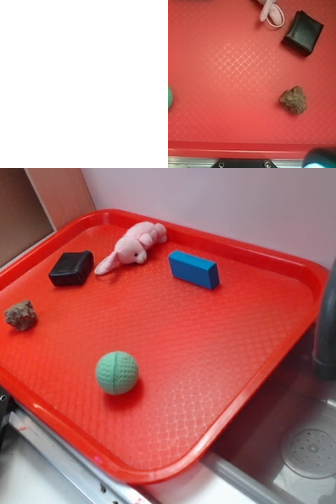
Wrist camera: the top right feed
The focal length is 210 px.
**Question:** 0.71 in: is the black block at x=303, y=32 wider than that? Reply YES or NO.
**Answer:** YES

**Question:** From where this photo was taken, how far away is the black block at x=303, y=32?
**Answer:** around 27.4 cm

